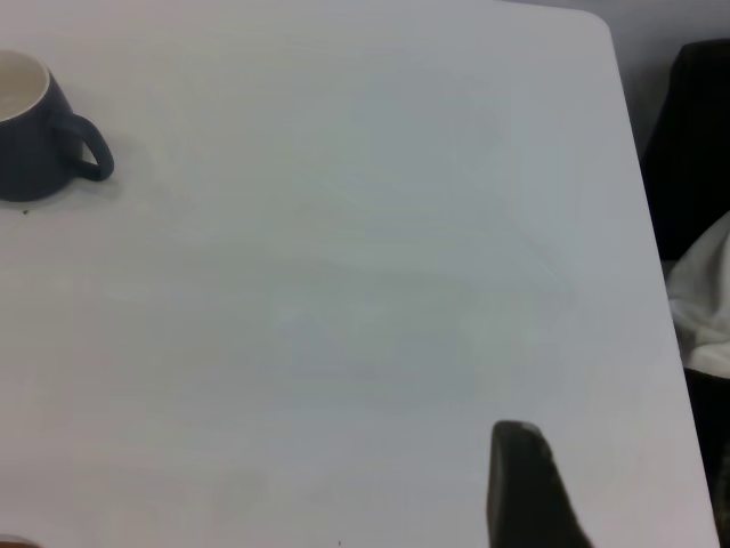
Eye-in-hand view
I want the one farther from the camera, the cup located at x=29, y=136 or the point at x=358, y=160. Format: JSON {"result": "point at x=358, y=160"}
i need the depth for the point at x=147, y=425
Give it in meters. Format: JSON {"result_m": 0.480}
What is the distance between the camera and the point at x=40, y=441 (meters)? Format: JSON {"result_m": 0.467}
What depth would a depth sensor at the camera report for the point at x=404, y=248 (meters)? Format: JSON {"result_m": 0.577}
What depth does the camera see the point at x=491, y=130 at (meters)? Format: JSON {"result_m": 0.656}
Quick one: depth of the point at x=477, y=430 (meters)? Format: JSON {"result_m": 0.499}
